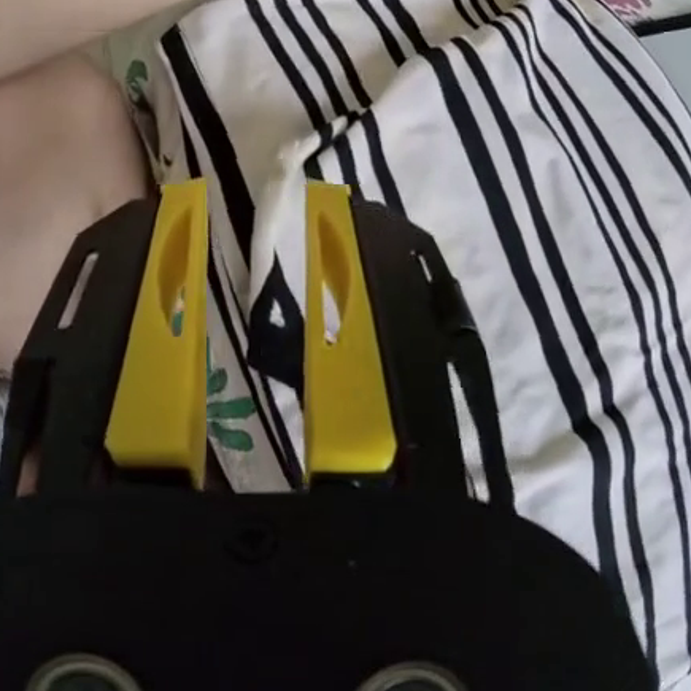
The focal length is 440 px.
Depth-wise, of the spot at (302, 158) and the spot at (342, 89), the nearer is the spot at (302, 158).
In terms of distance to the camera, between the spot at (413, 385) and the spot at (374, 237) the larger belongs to the spot at (374, 237).
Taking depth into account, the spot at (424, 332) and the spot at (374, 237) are 2.7 centimeters apart.
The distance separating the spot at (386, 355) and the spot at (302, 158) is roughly 14.6 centimeters.
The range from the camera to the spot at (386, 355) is 8.0 centimeters.
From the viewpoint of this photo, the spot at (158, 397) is 6.9 centimeters away.
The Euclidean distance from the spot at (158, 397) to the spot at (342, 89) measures 21.9 centimeters.
